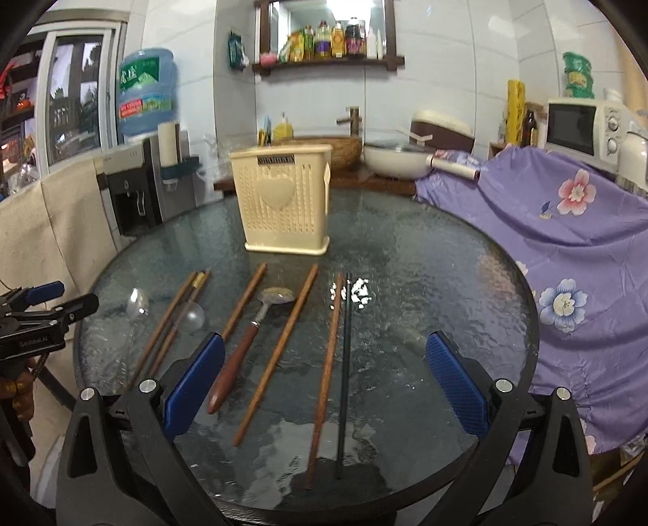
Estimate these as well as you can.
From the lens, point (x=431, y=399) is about 17 centimeters away.
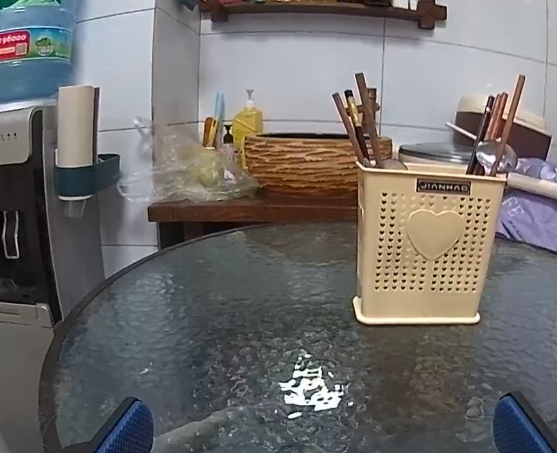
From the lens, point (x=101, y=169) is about 87 centimeters away.
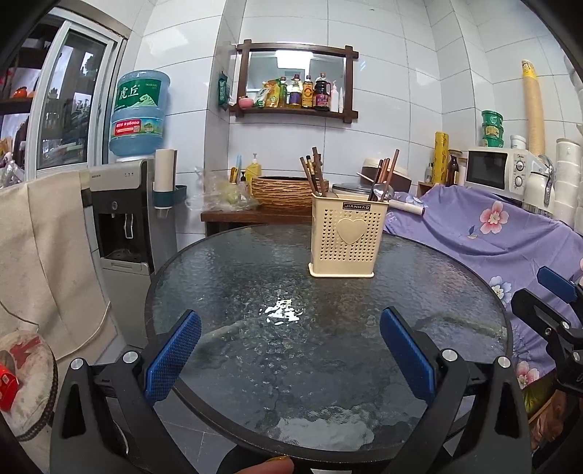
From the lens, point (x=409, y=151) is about 128 centimeters away.
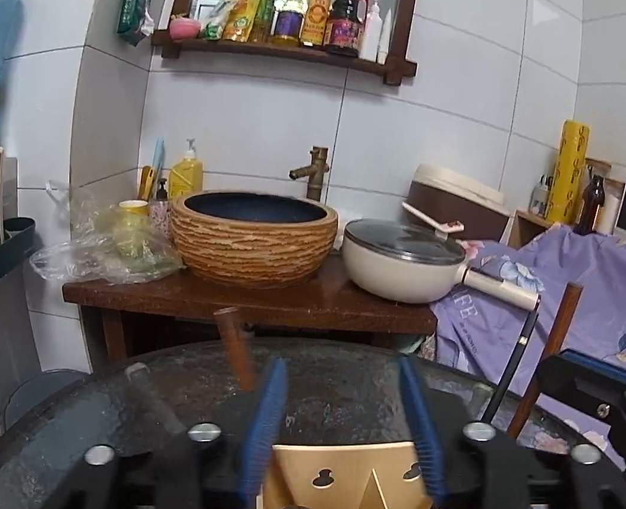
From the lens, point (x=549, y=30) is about 96 centimeters away.
